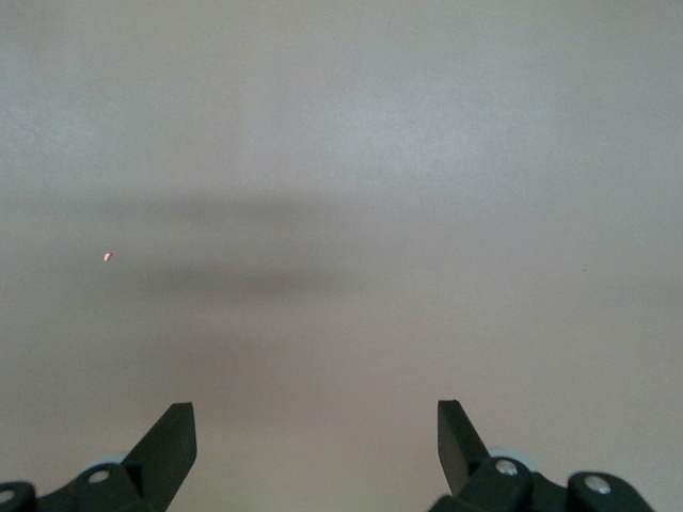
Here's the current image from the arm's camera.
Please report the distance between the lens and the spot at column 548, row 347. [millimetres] ~586 millimetres
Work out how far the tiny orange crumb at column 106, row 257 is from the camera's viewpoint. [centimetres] ~55.9 centimetres
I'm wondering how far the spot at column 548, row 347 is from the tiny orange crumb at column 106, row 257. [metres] ~0.629 metres
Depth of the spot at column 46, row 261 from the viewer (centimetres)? ~56.0 centimetres
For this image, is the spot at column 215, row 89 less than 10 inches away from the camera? no
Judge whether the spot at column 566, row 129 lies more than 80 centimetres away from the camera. no
